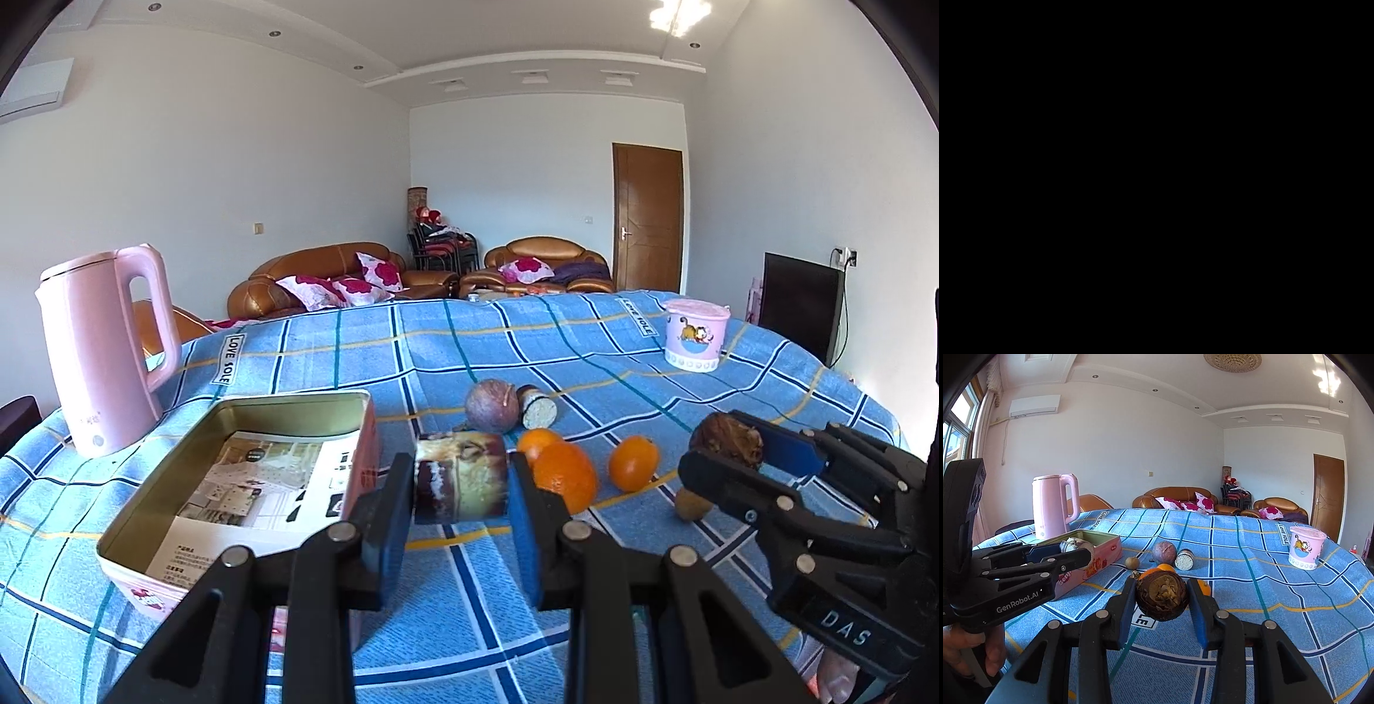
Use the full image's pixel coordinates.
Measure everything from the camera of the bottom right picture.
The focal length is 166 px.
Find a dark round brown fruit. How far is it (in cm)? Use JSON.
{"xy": [1161, 596], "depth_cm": 9.9}
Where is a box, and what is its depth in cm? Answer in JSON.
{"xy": [1104, 550], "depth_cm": 29.9}
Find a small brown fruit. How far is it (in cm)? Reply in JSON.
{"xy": [1132, 562], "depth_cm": 29.5}
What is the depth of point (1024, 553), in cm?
13.3
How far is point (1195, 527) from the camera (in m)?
0.477
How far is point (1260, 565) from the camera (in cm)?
27.5
